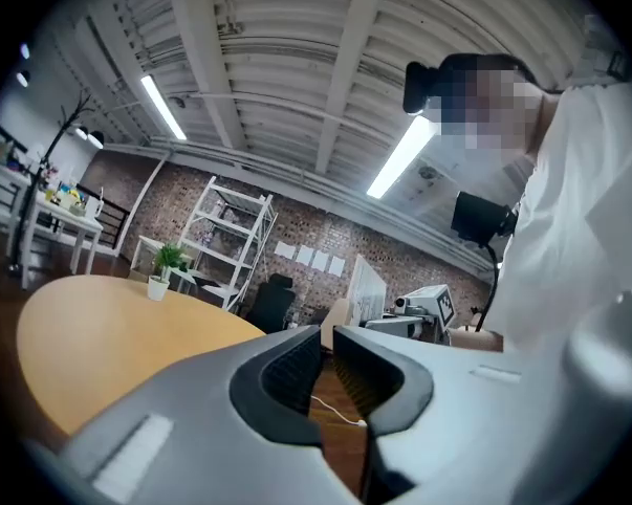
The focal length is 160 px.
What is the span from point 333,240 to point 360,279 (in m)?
2.531

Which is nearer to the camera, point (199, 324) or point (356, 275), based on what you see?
point (356, 275)

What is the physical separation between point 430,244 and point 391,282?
50.04 inches

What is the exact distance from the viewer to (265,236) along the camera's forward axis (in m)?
2.541

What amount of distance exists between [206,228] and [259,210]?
109.7 cm

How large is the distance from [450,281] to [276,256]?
369.7 centimetres

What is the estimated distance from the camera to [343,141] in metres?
1.910

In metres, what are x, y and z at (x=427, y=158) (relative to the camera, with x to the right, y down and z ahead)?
(1.458, -1.239, 1.621)

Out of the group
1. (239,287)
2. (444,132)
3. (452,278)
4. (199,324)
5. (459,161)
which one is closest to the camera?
(199,324)

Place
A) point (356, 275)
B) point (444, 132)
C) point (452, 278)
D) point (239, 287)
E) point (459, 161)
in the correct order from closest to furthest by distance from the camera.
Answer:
point (356, 275), point (444, 132), point (459, 161), point (239, 287), point (452, 278)

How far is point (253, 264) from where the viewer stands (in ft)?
7.978

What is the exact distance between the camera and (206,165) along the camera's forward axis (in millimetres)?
2720

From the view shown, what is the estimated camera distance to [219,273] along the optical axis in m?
2.392

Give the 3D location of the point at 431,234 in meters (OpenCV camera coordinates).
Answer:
(2.159, -0.335, 2.545)

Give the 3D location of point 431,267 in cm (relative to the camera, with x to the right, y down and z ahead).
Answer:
(239.7, 33.3, 284.0)

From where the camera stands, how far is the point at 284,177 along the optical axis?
2527 millimetres

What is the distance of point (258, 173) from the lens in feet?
9.139

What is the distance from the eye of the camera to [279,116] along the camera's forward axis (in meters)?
1.803

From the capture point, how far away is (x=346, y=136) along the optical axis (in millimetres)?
1810

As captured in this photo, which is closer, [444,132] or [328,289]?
[444,132]

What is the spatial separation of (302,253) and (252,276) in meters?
0.902

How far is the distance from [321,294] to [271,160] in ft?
7.585
